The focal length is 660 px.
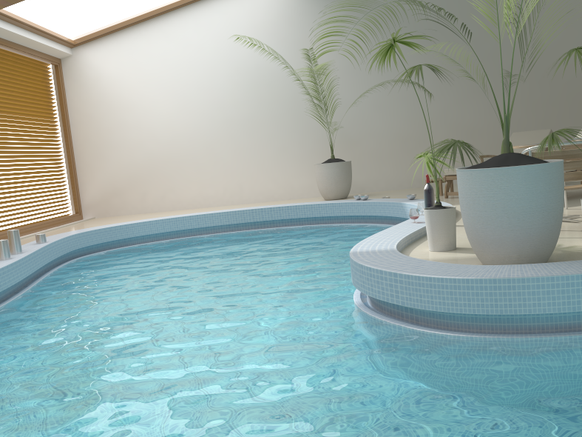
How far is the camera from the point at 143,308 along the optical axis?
17.3 feet

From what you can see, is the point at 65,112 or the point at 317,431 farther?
the point at 65,112

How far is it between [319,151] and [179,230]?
350cm

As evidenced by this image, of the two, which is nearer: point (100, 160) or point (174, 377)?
point (174, 377)

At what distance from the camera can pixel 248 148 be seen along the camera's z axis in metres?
12.5

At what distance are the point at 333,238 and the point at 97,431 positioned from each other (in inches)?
222

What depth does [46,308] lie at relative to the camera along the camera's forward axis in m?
5.68

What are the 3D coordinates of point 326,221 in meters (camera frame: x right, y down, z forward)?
(0.54, 0.04, 10.02)

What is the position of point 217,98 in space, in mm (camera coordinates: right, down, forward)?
(-1378, -2246, 12411)

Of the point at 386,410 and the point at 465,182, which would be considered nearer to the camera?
the point at 386,410

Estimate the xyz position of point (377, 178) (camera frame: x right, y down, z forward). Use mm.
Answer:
(1643, -765, 12399)

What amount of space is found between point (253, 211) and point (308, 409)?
7.45 metres

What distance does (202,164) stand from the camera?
1255 cm

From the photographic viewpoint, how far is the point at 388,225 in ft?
29.8

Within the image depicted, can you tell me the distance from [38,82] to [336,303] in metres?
9.33

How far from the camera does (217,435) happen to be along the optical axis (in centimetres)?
264

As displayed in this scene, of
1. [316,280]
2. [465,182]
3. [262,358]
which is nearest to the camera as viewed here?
[262,358]

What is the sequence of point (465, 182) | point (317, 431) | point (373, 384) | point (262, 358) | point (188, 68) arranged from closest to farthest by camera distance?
point (317, 431), point (373, 384), point (262, 358), point (465, 182), point (188, 68)

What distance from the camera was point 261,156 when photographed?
1248cm

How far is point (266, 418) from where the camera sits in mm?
2761

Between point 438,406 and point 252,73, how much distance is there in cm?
1034

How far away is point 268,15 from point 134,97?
2.92 metres

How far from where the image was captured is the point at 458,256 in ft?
15.3
